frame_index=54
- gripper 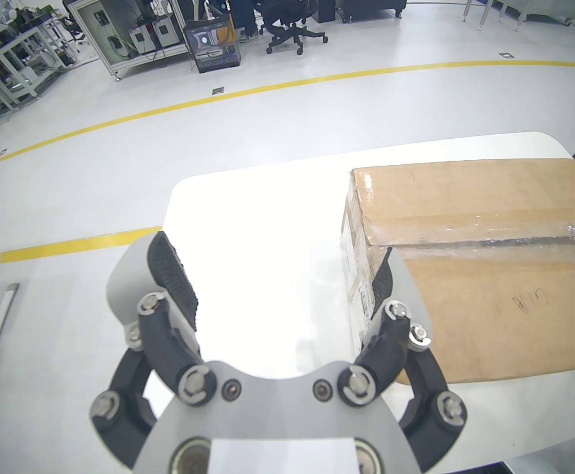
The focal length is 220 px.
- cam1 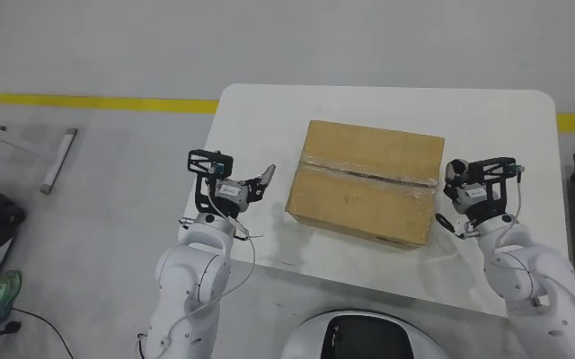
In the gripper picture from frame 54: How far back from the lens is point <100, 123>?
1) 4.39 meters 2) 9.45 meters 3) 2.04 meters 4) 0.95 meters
3) 2.04 meters
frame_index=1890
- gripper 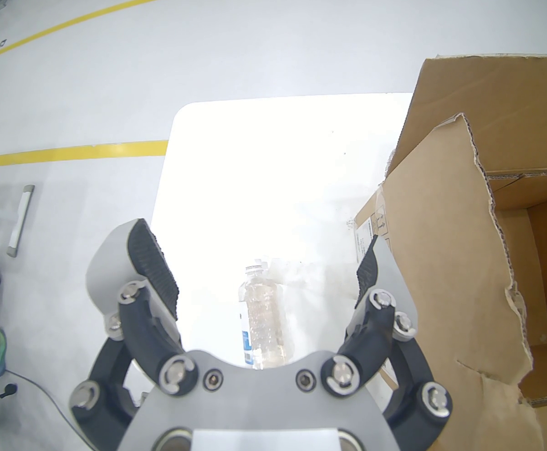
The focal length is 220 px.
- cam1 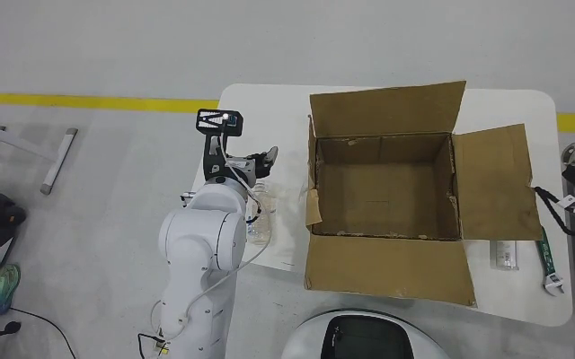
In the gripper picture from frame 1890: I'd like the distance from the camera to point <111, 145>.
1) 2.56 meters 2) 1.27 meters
2) 1.27 meters
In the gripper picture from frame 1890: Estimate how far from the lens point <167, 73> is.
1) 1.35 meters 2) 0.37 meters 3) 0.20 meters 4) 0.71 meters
1) 1.35 meters
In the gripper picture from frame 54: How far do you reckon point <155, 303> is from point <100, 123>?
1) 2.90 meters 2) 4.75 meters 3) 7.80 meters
1) 2.90 meters
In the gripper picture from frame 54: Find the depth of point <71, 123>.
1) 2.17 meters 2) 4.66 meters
1) 2.17 meters
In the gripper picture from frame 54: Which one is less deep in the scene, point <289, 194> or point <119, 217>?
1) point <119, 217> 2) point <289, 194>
2) point <289, 194>
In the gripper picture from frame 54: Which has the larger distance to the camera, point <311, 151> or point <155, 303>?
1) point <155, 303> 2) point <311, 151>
2) point <311, 151>
